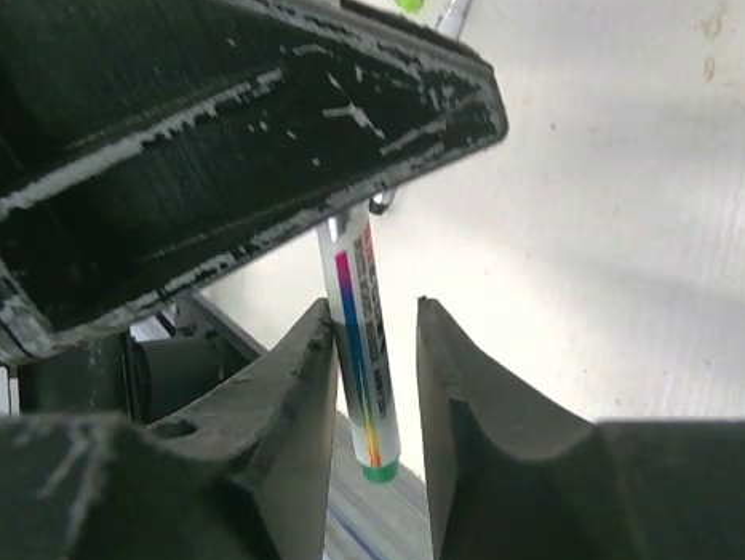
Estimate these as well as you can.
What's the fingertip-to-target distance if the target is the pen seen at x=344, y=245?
1.4 inches away.

